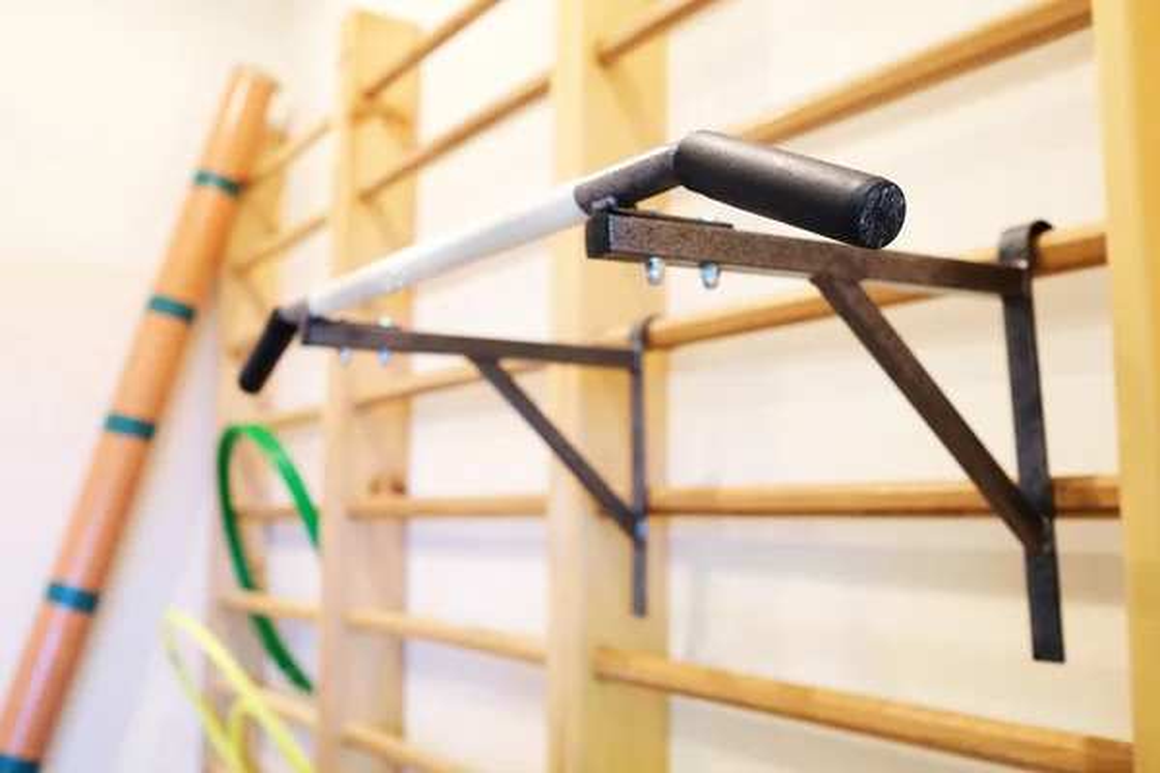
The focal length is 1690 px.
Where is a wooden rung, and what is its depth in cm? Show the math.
Position in the image: (874, 499)
Opposite edges: (650, 503), (1118, 495)
Span in the image = √((1118 - 650)² + (503 - 495)²) = 468 px
True span ≈ 59.1 cm
Distance from the camera = focal length × true span / span in the image = 1690 × 59.1 / 468 = 213.4 cm
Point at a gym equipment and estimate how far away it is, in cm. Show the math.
Position in the image: (623, 184)
Opposite edges: (269, 317), (890, 184)
Span in the image = √((890 - 269)² + (317 - 184)²) = 635 px
True span ≈ 60.4 cm
Distance from the camera = focal length × true span / span in the image = 1690 × 60.4 / 635 = 160.7 cm
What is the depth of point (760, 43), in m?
2.602
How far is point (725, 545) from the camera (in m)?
2.575
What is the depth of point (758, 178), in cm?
156.2
